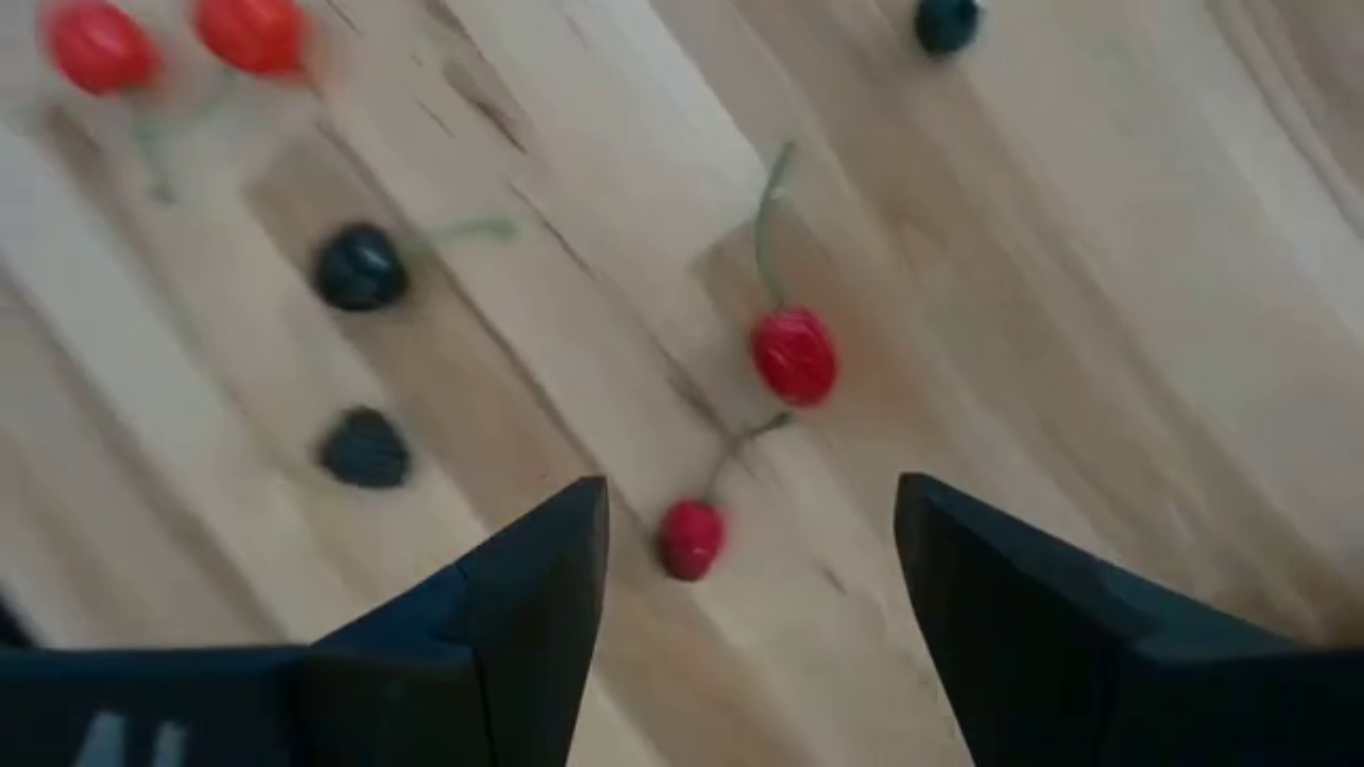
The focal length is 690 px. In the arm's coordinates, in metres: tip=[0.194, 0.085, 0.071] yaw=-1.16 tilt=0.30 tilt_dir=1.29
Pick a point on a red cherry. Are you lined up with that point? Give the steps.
Red cherry: pixel (793, 352)
Where the gripper would land: (801, 410)
Offset right in the picture ≈ -0.002 m
Offset up in the picture ≈ 0.015 m
Picture right, in the arm's axes = (cos(yaw), sin(yaw)) = (cos(-1.16), sin(-1.16)) = (0.399, -0.917)
Picture up, in the arm's axes = (-sin(yaw), cos(yaw)) = (0.917, 0.399)
Move = offset right × picture right + offset up × picture up = -0.002 × (0.399, -0.917) + 0.015 × (0.917, 0.399) = (0.013, 0.008) m
New position = tip + move = (0.194, 0.085) + (0.013, 0.008) = (0.207, 0.093) m
Distance to move = √(0.013² + 0.008²) = 0.015 m
Lined up (within 0.02 m)? 0.015 < 0.02, so yes
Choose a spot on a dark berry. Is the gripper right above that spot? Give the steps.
Dark berry: pixel (363, 450)
Where the gripper would land: (801, 410)
Offset right in the picture ≈ -0.123 m
Offset up in the picture ≈ -0.016 m
Picture right, in the arm's axes = (cos(yaw), sin(yaw)) = (cos(-1.16), sin(-1.16)) = (0.399, -0.917)
Picture up, in the arm's axes = (-sin(yaw), cos(yaw)) = (0.917, 0.399)
Move = offset right × picture right + offset up × picture up = -0.123 × (0.399, -0.917) + (-0.016) × (0.917, 0.399) = (-0.064, 0.106) m
New position = tip + move = (0.194, 0.085) + (-0.064, 0.106) = (0.130, 0.191) m
Distance to move = √((-0.064)² + 0.106²) = 0.124 m
Lined up (within 0.02 m)? 0.124 ≥ 0.02, so no
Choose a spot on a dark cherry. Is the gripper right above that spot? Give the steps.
Dark cherry: pixel (356, 267)
Where the gripper would land: (801, 410)
Offset right in the picture ≈ -0.120 m
Offset up in the picture ≈ 0.036 m
Picture right, in the arm's axes = (cos(yaw), sin(yaw)) = (cos(-1.16), sin(-1.16)) = (0.399, -0.917)
Picture up, in the arm's axes = (-sin(yaw), cos(yaw)) = (0.917, 0.399)
Move = offset right × picture right + offset up × picture up = -0.120 × (0.399, -0.917) + 0.036 × (0.917, 0.399) = (-0.015, 0.124) m
New position = tip + move = (0.194, 0.085) + (-0.015, 0.124) = (0.179, 0.209) m
Distance to move = √((-0.015)² + 0.124²) = 0.125 m
Lined up (within 0.02 m)? 0.125 ≥ 0.02, so no
